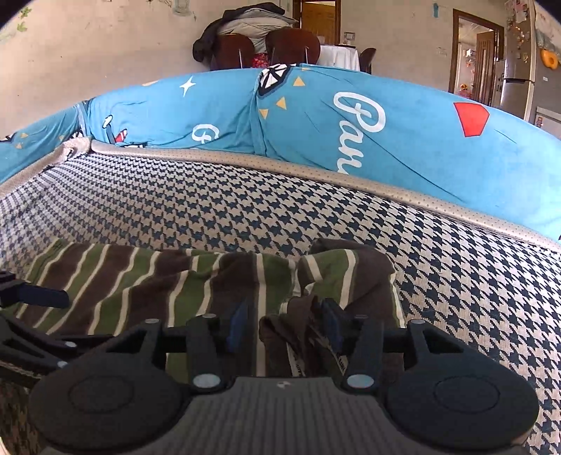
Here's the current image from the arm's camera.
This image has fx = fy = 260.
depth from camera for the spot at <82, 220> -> 32.5 cm.
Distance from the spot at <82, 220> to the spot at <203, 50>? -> 161.4 cm.
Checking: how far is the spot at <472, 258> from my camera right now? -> 24.0 cm.
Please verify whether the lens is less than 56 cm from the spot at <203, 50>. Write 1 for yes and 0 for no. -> 0
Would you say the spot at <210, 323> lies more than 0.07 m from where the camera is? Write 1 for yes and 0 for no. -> 1
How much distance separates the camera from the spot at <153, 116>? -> 51.4 cm.
